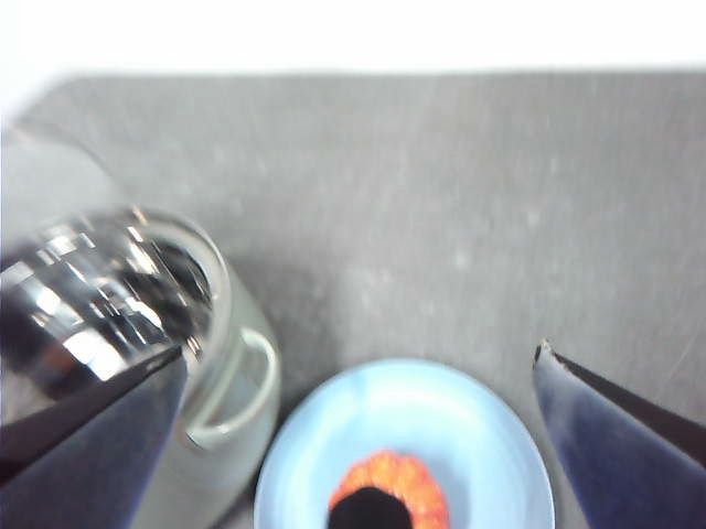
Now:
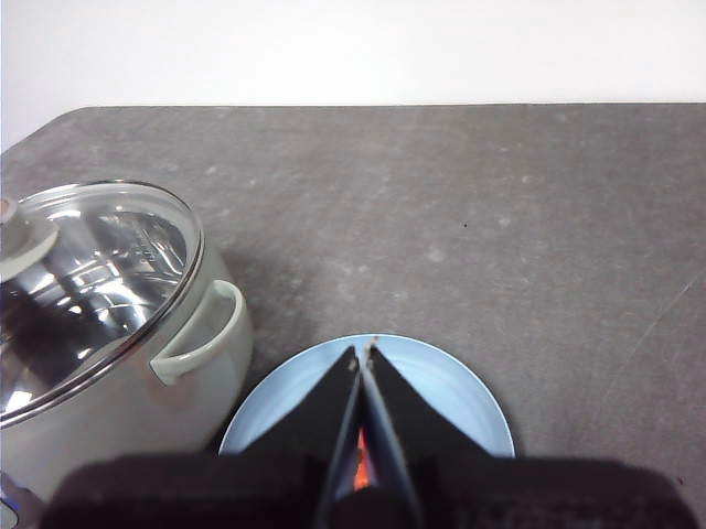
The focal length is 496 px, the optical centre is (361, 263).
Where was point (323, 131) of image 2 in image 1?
[334, 106]
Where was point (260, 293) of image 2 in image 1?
[283, 306]
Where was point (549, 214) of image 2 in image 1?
[581, 210]
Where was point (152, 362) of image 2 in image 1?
[193, 432]
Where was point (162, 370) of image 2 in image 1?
[200, 441]
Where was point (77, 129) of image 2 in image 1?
[72, 103]
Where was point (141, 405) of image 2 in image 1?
[182, 471]
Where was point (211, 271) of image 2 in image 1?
[238, 318]
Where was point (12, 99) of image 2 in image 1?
[0, 69]
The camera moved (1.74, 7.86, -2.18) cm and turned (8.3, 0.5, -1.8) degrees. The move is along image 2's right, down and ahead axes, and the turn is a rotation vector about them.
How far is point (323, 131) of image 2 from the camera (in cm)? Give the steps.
Match in image 1: (334, 106)
Lens distortion: small
Corrected for the turn = (334, 106) rotated by (-8.3, -0.5, 1.8) degrees = (334, 181)
Disparity in y = 181 - 131 = 50 px
Pixels from centre = 181 - 263 = -82 px
Depth = (focal length * move down - pixels from centre * move ahead) / disparity = (496 * 7.86 - (-82) * (-2.18)) / 50 = (3898.56 - 178.76) / 50 = 3719.8 / 50 = 74.4 cm
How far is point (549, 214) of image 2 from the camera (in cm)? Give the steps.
Match in image 1: (581, 210)
Lens distortion: small
Corrected for the turn = (581, 210) rotated by (-8.3, -0.5, 1.8) degrees = (575, 289)
Disparity in y = 289 - 214 = 75 px
Pixels from centre = 289 - 263 = 26 px
Depth = (focal length * move down - pixels from centre * move ahead) / disparity = (496 * 7.86 - 26 * (-2.18)) / 75 = (3898.56 - (-56.68)) / 75 = 3955.24 / 75 = 52.7 cm
